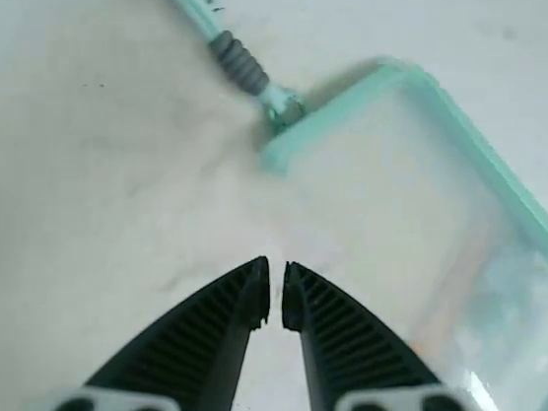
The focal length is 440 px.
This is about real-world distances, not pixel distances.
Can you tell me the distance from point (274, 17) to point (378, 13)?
7.2 centimetres

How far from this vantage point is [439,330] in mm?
264

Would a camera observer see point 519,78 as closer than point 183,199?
No

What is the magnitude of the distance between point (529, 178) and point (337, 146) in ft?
0.492

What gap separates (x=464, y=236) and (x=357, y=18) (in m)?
0.152

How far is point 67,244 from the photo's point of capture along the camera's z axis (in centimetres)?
20.1

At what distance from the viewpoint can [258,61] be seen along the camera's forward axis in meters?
0.241

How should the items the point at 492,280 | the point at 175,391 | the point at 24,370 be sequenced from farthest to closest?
1. the point at 492,280
2. the point at 24,370
3. the point at 175,391

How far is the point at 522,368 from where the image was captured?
285 millimetres

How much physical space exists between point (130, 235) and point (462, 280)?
0.198m

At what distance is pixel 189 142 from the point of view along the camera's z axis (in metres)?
0.225

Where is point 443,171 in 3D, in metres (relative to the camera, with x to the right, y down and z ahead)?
(0.108, -0.021, 0.279)

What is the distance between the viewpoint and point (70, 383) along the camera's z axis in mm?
197

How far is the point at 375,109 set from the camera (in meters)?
0.266

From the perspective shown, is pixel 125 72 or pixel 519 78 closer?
pixel 125 72

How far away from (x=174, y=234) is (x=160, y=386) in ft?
0.455

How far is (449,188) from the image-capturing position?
0.917 ft

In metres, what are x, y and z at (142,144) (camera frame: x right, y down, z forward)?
(-0.063, -0.030, 0.217)

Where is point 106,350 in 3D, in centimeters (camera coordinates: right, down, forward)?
(-7.5, 6.5, 20.4)

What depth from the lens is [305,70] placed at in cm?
25.2

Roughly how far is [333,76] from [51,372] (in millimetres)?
206

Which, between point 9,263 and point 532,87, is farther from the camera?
point 532,87

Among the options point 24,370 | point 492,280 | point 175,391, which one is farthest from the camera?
point 492,280
